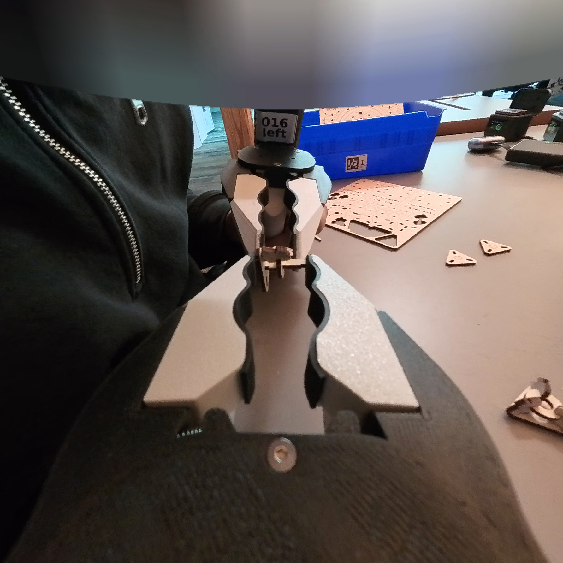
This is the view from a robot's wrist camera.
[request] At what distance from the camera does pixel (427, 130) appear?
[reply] 44.5 cm
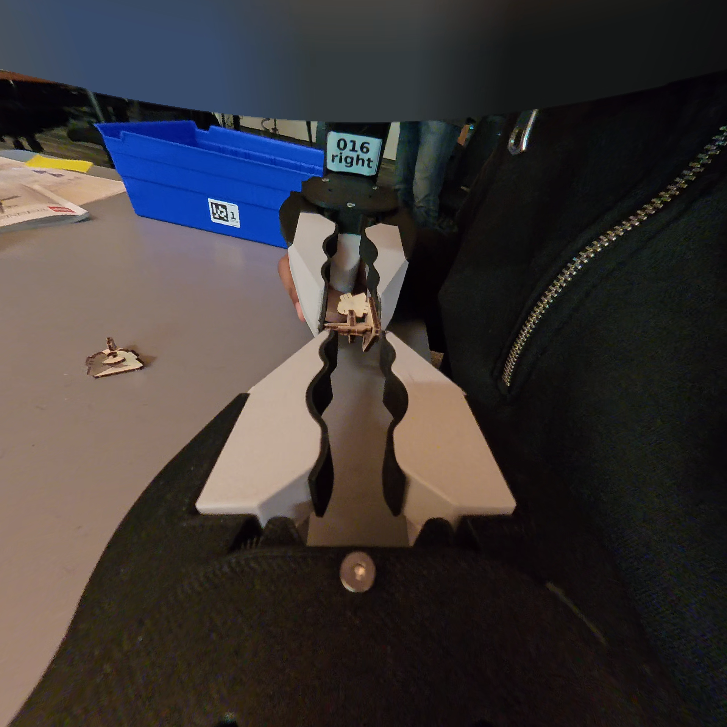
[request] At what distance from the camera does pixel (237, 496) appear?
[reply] 6.5 cm
